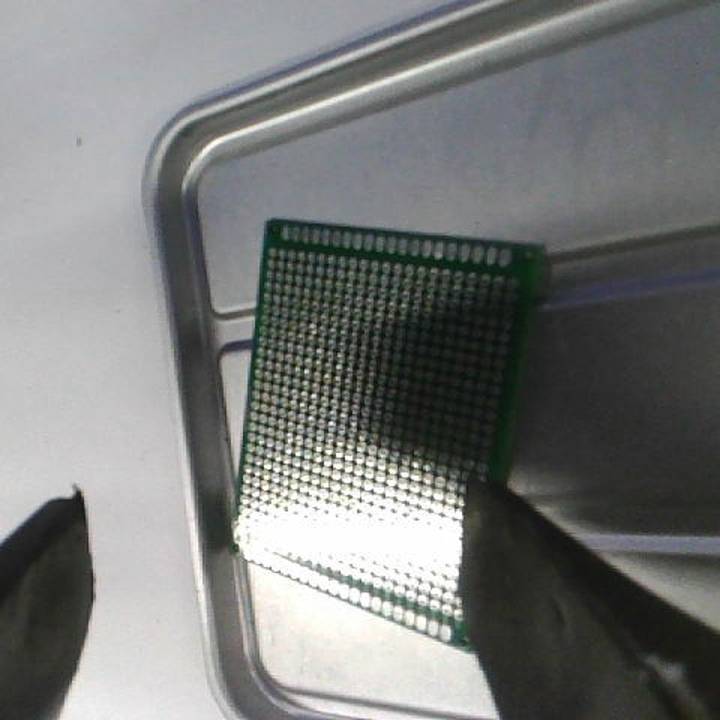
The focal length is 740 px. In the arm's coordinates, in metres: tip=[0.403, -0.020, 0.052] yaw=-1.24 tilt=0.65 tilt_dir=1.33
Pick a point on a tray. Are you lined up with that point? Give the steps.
Tray: pixel (566, 126)
Where the gripper would land if lowered vertically: (391, 490)
Offset right in the picture ~ 0.034 m
Offset up in the picture ~ 0.069 m
Picture right, in the arm's axes = (cos(yaw), sin(yaw)) = (cos(-1.24), sin(-1.24)) = (0.325, -0.946)
Picture up, in the arm's axes = (-sin(yaw), cos(yaw)) = (0.946, 0.325)
Move = offset right * picture right + offset up * picture up = 0.034 * (0.325, -0.946) + 0.069 * (0.946, 0.325) = (0.076, -0.010) m
Target = tip + move = (0.403, -0.020) + (0.076, -0.010) = (0.479, -0.030) m
Length of the move = sqrt(0.076**2 + (-0.010)**2) = 0.077 m
Lined up (within 0.02 m)? 0.077 >= 0.02, so no
